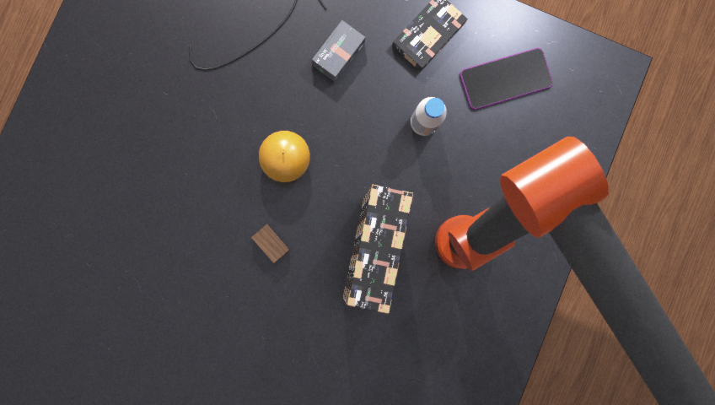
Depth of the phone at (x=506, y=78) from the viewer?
About 1.32 m
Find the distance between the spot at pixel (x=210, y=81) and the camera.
About 1.30 m
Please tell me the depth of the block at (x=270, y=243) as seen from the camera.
About 1.26 m
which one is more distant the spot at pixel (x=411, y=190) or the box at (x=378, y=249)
The spot at pixel (x=411, y=190)
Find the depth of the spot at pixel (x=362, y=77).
About 1.31 m
